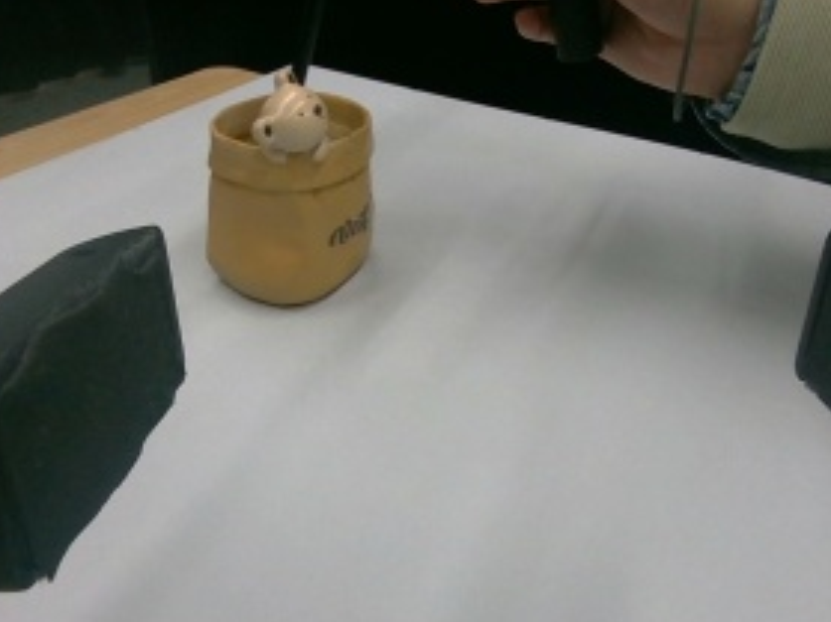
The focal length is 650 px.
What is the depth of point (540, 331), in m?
0.310
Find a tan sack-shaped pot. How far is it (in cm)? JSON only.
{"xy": [287, 200], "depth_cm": 28.1}
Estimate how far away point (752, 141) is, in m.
0.314
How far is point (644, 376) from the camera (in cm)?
29.0
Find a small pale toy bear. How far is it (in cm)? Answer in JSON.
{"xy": [293, 123], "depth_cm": 25.6}
